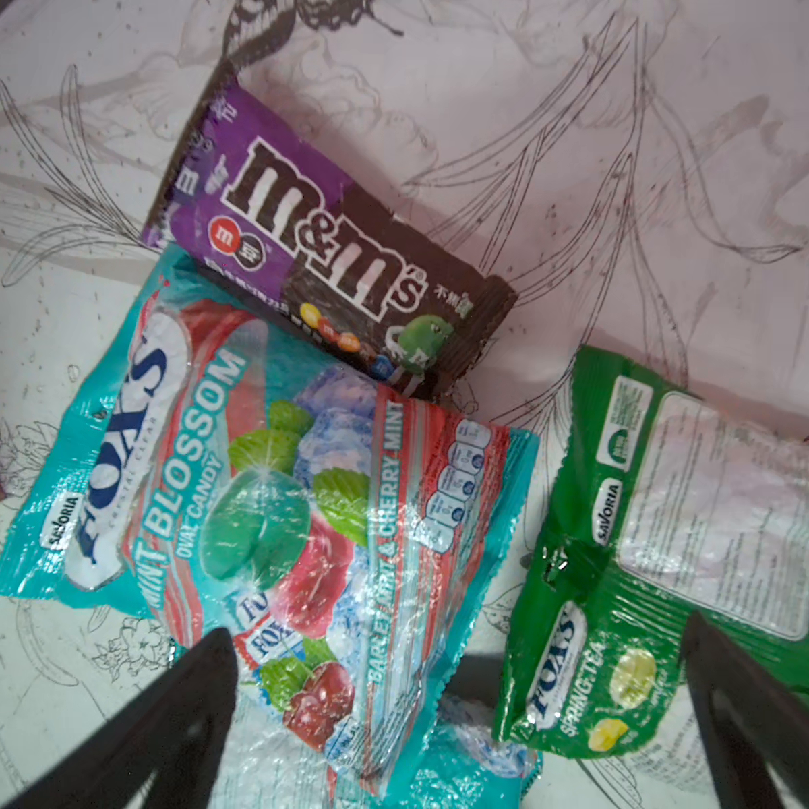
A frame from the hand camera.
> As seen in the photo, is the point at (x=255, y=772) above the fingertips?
no
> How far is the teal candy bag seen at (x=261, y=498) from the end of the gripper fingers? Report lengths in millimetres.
83 mm
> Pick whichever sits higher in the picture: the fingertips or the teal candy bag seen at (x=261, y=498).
the teal candy bag seen at (x=261, y=498)
